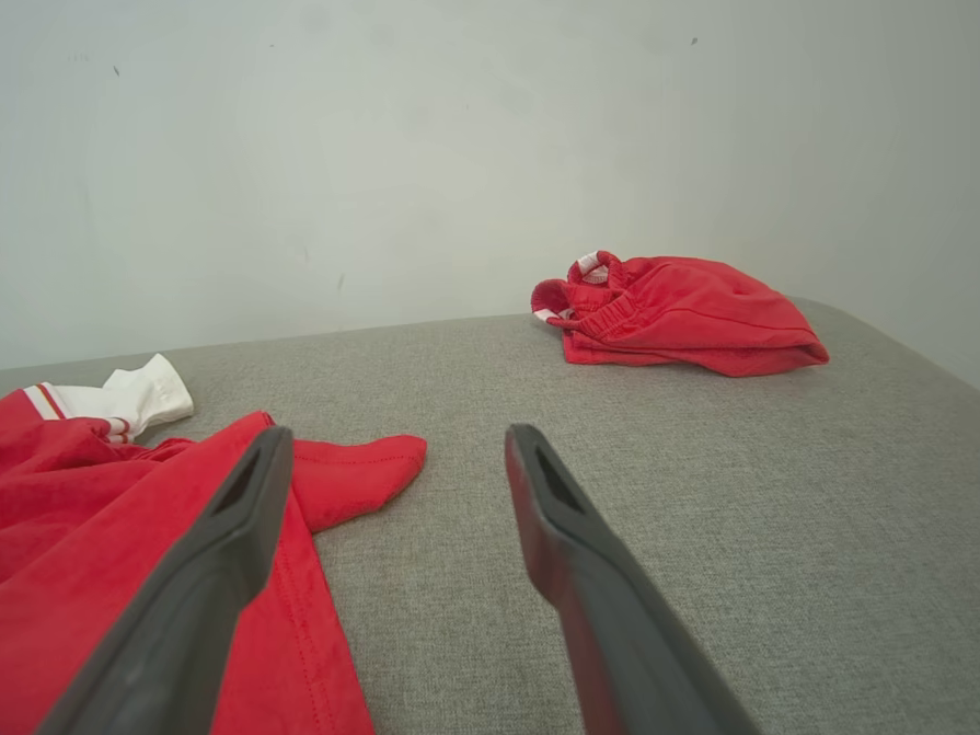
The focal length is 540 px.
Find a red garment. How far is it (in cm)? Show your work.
Location: (648, 310)
Endpoints: (531, 302), (808, 325)
Span in pixels = √((808 − 531)² + (325 − 302)²) = 278 px
Real span ≈ 18.0 cm
Depth = focal length × real span ÷ span in pixels = 540 × 18.0 ÷ 278 = 35.0 cm
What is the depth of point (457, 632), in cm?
20.0
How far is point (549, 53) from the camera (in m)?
0.49
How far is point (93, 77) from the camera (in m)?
0.52
